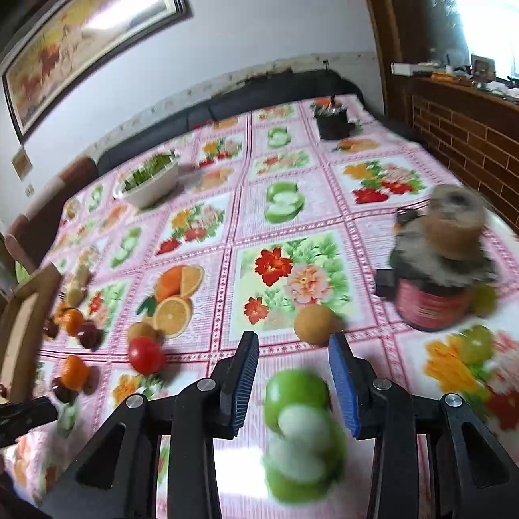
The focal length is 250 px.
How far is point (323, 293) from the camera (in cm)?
18.7
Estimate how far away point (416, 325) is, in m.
0.145
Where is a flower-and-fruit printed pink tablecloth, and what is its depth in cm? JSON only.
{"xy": [285, 248], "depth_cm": 22.7}
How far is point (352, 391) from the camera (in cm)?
7.6
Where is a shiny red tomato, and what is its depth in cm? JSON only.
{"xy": [146, 354], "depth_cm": 14.9}
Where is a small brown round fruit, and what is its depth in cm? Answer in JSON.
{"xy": [317, 329], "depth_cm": 14.9}
